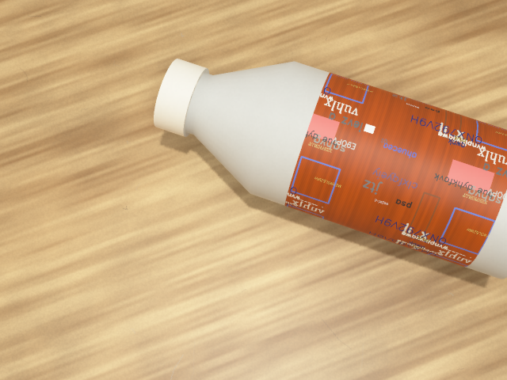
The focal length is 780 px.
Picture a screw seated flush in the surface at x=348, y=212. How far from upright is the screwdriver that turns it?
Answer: 68 degrees.
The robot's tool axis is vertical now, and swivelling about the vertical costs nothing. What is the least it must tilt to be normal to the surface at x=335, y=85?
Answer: 36 degrees.
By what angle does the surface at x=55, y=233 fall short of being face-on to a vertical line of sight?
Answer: 0 degrees.
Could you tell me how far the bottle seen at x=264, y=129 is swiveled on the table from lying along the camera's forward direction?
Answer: 70 degrees.
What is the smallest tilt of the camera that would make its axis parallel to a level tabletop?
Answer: 75 degrees.
